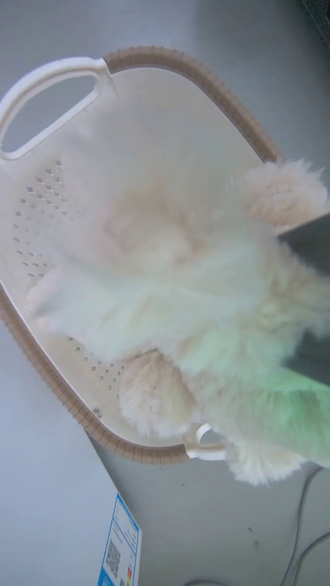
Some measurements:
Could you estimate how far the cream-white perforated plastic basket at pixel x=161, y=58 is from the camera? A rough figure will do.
0.16m
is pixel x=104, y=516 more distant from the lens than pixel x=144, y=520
No
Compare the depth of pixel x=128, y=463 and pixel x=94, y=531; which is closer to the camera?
Pixel x=94, y=531
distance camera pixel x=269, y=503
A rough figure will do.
0.36m
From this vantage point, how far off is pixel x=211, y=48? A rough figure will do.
0.31m
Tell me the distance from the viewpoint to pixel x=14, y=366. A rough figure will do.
0.26m
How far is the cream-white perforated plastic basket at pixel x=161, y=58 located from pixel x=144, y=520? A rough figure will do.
0.59m
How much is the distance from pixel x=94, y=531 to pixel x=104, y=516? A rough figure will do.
0.03m
